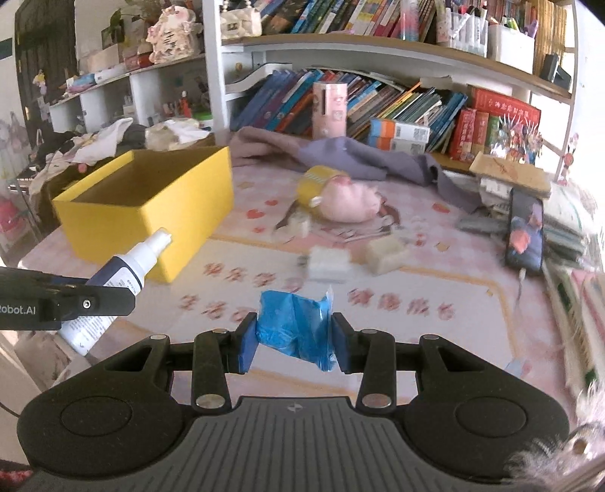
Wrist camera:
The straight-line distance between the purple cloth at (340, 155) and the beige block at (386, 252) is 30.1 cm.
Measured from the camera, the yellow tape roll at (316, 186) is 42.4 cm away.
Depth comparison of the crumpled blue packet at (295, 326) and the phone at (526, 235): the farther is the phone.
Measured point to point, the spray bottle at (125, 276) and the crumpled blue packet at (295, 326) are 12.9 cm apart.
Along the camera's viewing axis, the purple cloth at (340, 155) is 57.6 cm out.
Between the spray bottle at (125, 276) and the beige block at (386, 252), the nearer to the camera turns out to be the spray bottle.
